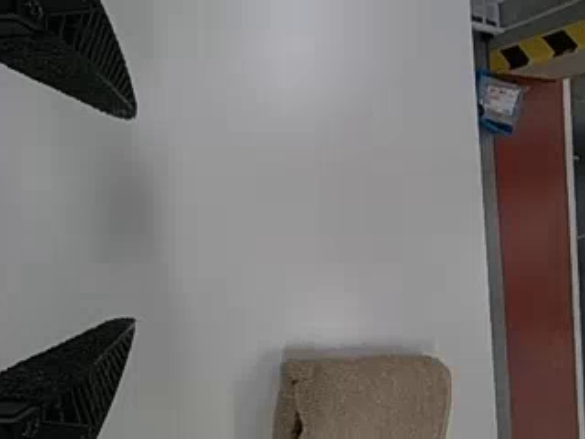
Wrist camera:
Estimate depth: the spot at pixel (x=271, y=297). 0.290 metres.
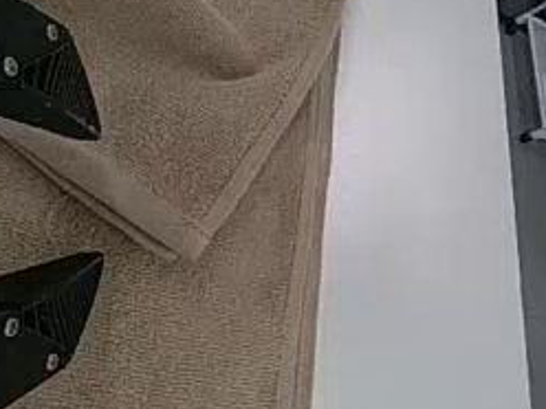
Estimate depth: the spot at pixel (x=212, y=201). 0.225 metres.
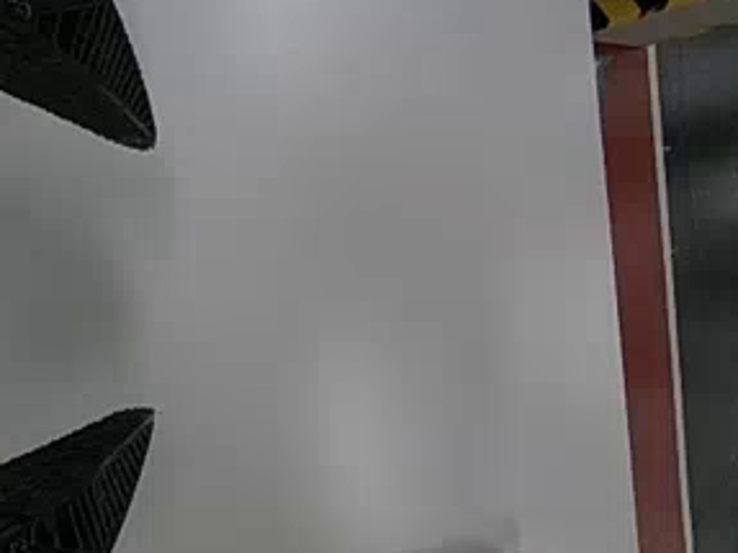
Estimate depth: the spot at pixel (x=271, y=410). 0.259 metres.
